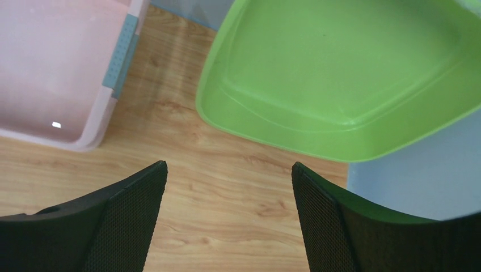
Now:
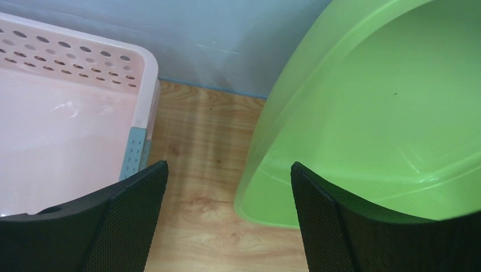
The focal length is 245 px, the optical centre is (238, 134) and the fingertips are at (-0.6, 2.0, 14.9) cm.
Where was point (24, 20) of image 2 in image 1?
out of view
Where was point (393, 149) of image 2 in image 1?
[325, 89]
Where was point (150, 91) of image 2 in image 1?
[140, 0]
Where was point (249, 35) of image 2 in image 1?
out of view
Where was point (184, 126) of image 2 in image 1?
[164, 45]
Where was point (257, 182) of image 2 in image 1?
[217, 98]
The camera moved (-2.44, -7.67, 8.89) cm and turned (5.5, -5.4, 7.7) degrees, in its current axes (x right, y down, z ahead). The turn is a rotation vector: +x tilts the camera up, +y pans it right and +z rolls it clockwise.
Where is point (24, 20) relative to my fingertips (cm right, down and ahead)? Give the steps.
In image 1: out of view, so can't triangulate
Estimated depth ≈ 17.3 cm
Right of the camera ≈ -15.3 cm
Down from the camera ≈ -8.1 cm
From the fingertips = (right, down, depth) − fingertips = (-15.3, -8.1, 17.3) − (-0.6, 2.0, 14.9) = (-14.7, -10.1, 2.4) cm
Between the fingers? no
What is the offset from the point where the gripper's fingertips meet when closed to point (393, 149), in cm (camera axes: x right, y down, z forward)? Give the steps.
In image 1: (325, 89)
Lens distortion: small
Corrected for the turn = (325, 89) rotated by (-5.5, 5.4, -7.7) degrees = (345, 99)
Parallax in y = 99 − 149 = -50 px
Pixels from centre = 99 − 134 = -35 px
Depth = (focal length × move down − pixels from centre × move ahead) ÷ parallax = (245 × (-7.67) − (-35) × 8.89) ÷ (-50) = (-1879.15 − (-311.15)) ÷ (-50) = -1568 ÷ (-50) = 31.4 cm
Right of the camera ≈ 20.2 cm
Down from the camera ≈ 1.9 cm
From the fingertips = (right, down, depth) − fingertips = (20.2, 1.9, 31.4) − (-0.6, 2.0, 14.9) = (20.8, -0.1, 16.5) cm
Between the fingers? no
